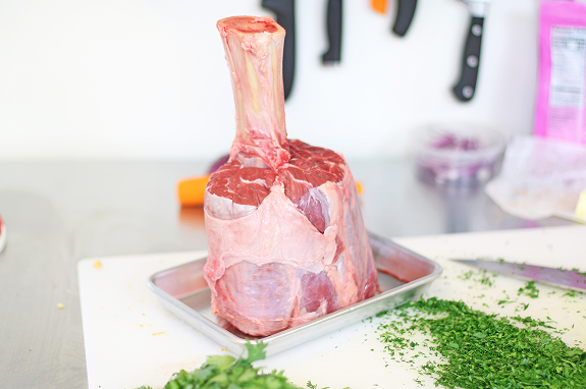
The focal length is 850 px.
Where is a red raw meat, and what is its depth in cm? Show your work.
Location: (277, 206)
Edges: (247, 16), (296, 325)
Size in pixels = sqrt((296 - 247)^2 + (325 - 16)^2) = 313 px
True size ≈ 26.1 cm
Depth = focal length * true size / size in pixels = 850 * 26.1 / 313 = 70.9 cm
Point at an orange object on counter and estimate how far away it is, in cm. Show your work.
Location: (198, 190)
Edges: (177, 190), (361, 186)
Size in pixels = sqrt((361 - 177)^2 + (190 - 186)^2) = 184 px
True size ≈ 21.2 cm
Depth = focal length * true size / size in pixels = 850 * 21.2 / 184 = 97.9 cm
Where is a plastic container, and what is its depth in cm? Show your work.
Location: (458, 155)
Edges: (415, 155), (502, 154)
Size in pixels = sqrt((502 - 415)^2 + (155 - 154)^2) = 87 px
True size ≈ 11.2 cm
Depth = focal length * true size / size in pixels = 850 * 11.2 / 87 = 109.4 cm
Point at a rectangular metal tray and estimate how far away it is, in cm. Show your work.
Location: (391, 286)
Edges: (167, 309), (438, 276)
Size in pixels = sqrt((438 - 167)^2 + (309 - 276)^2) = 273 px
True size ≈ 24.6 cm
Depth = focal length * true size / size in pixels = 850 * 24.6 / 273 = 76.6 cm
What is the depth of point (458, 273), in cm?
82.4
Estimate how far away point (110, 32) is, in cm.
100.2
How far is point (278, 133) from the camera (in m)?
0.724
